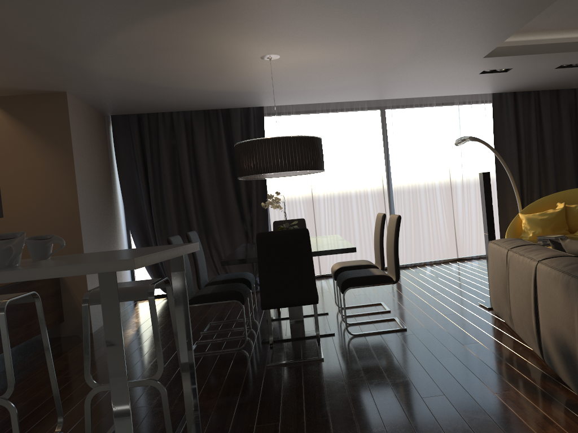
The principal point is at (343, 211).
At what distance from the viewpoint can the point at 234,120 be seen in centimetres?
690

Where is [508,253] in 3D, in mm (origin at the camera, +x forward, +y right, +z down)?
(3661, 1218, 309)

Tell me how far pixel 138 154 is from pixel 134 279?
1745mm

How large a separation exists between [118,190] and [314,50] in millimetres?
3732

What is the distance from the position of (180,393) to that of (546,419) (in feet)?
7.15

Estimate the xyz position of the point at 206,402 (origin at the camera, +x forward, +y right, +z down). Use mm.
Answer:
(2981, -822, 1150)

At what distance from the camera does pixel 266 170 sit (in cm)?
419

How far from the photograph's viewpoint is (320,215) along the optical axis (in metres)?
7.41

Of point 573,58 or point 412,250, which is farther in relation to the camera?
point 412,250

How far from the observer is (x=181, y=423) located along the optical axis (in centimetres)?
269

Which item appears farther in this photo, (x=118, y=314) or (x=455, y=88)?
(x=455, y=88)

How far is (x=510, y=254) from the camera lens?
3611mm

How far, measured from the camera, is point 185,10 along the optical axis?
334 centimetres

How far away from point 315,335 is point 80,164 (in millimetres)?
3192

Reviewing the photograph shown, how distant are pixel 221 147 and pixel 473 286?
3815 millimetres

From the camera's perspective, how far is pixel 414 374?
123 inches

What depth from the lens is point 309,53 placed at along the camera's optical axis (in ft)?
15.0

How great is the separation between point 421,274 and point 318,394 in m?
4.15

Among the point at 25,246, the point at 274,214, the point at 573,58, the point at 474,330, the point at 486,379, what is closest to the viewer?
the point at 486,379

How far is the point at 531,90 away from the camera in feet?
24.4

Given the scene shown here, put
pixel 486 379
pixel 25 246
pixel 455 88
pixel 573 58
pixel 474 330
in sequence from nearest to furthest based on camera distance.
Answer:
pixel 486 379
pixel 474 330
pixel 25 246
pixel 573 58
pixel 455 88

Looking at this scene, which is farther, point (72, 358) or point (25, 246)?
point (25, 246)

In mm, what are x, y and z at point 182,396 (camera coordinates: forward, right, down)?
(3128, -1019, 1164)
